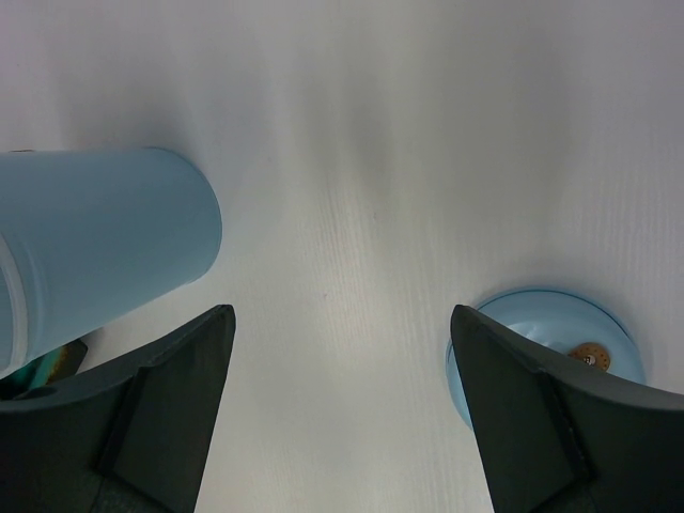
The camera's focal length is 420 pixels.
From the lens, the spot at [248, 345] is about 12.7 inches away.
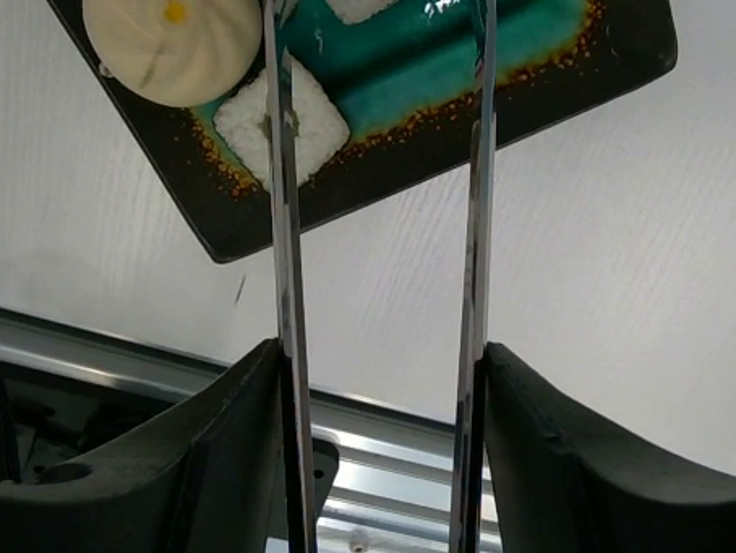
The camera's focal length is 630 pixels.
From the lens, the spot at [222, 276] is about 11.9 inches away.
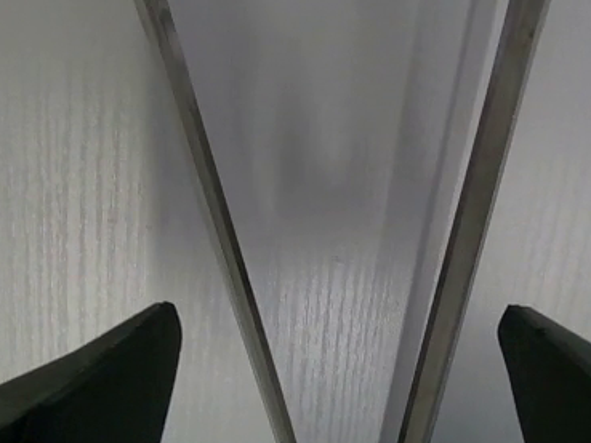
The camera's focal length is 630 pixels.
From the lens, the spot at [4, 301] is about 7.0 inches away.
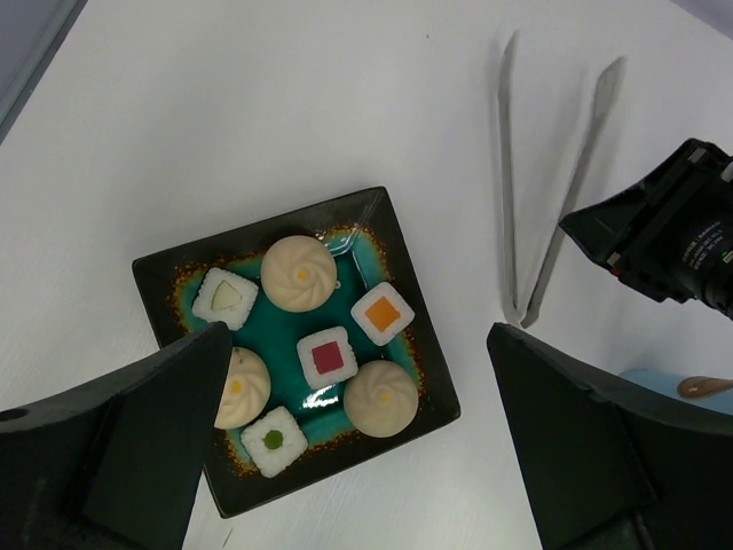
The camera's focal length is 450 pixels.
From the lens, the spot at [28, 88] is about 13.6 inches away.
